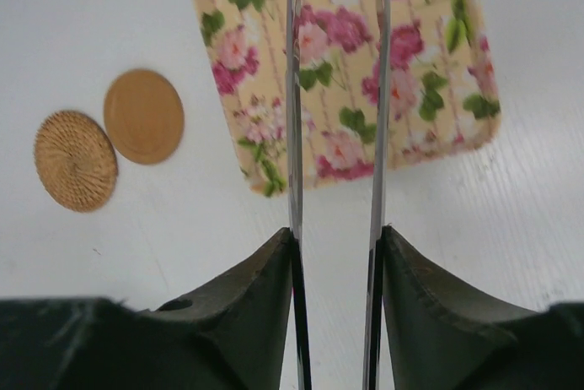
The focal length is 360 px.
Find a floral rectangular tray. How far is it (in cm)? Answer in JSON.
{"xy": [445, 121], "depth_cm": 28.0}
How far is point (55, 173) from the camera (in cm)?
39.1
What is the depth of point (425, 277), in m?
0.092
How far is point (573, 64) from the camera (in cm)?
25.3
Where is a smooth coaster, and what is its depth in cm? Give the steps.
Pixel: (141, 102)
Edge pixels: (144, 69), (144, 164)
Size in pixels = 164 - 69 = 95 px
Actual size ≈ 9.0 cm
Distance = focal length · actual size / size in pixels = 360 · 9.0 / 95 = 34.1 cm
